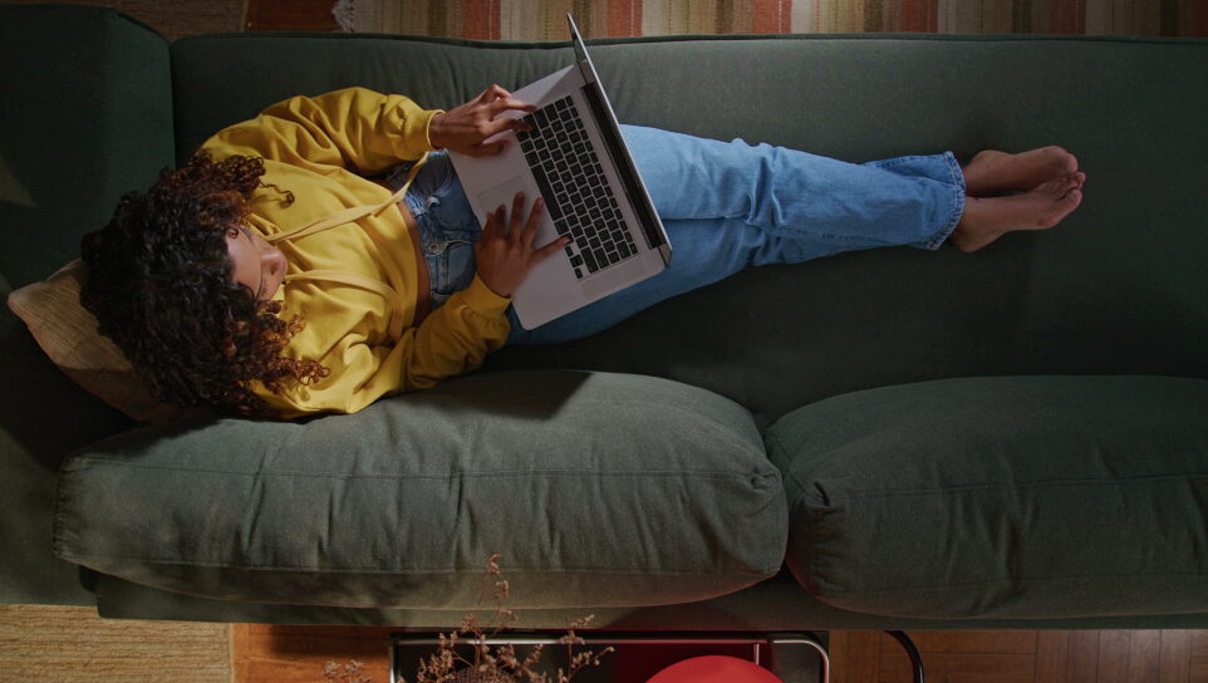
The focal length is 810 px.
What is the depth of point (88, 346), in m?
1.148
